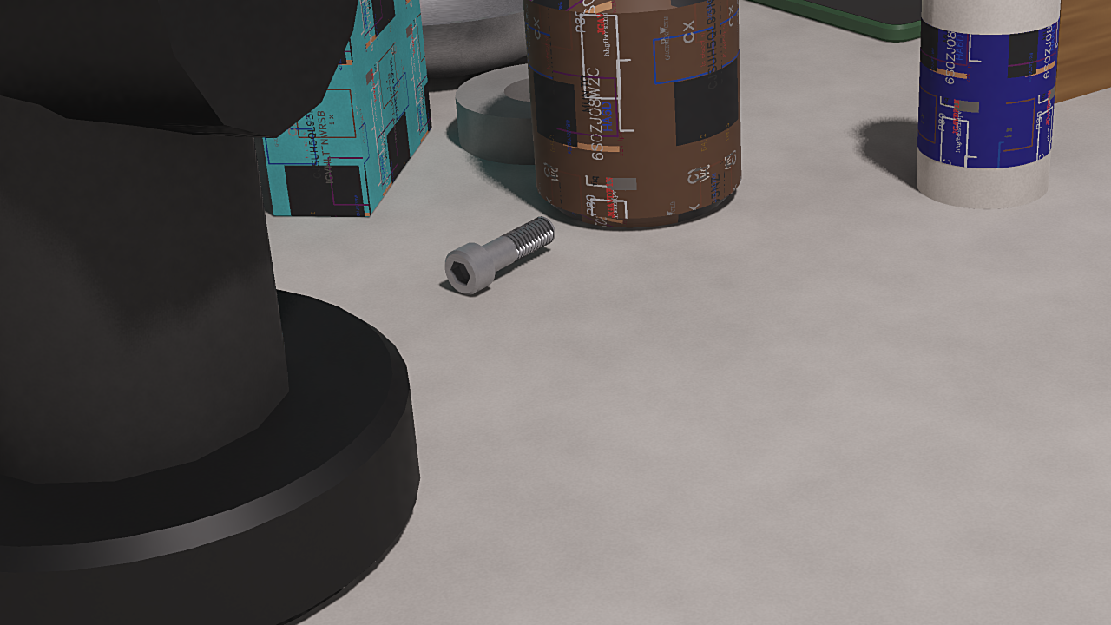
The point at (103,8) and the point at (935,476): which is further from the camera? point at (935,476)
Compared with the point at (21,269), is the bolt at (496,255) closer to the camera? (yes/no) No.
Along the viewing direction, how far away is the point at (318,266) (millimeters)? 587
